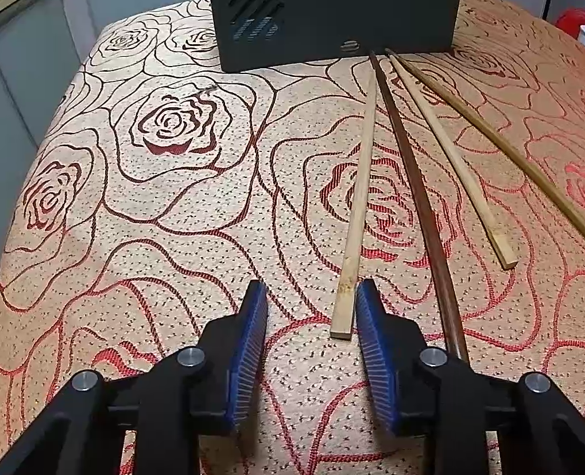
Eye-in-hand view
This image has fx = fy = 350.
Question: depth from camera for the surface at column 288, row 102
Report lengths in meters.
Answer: Roughly 0.216 m from the viewpoint.

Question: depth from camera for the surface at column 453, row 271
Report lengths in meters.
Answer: Roughly 0.136 m from the viewpoint.

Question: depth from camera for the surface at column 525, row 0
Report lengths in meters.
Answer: Roughly 0.720 m from the viewpoint.

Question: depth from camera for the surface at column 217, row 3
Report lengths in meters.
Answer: Roughly 0.204 m from the viewpoint.

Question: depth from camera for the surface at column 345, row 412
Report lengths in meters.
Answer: Roughly 0.106 m from the viewpoint.

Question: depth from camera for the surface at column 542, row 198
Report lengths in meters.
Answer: Roughly 0.157 m from the viewpoint.

